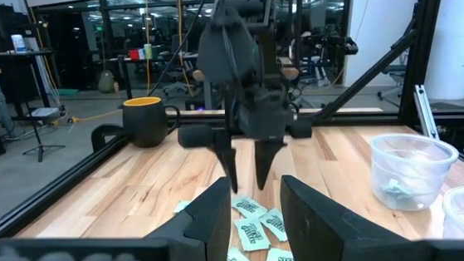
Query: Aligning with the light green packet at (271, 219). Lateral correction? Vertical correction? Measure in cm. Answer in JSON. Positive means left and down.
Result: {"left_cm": -4.1, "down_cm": 17.4}
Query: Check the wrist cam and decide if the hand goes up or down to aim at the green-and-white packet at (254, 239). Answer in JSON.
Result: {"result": "down"}
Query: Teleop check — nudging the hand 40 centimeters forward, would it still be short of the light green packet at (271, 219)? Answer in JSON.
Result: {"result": false}
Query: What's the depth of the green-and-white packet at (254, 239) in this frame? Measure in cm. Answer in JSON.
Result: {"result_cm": 33.9}
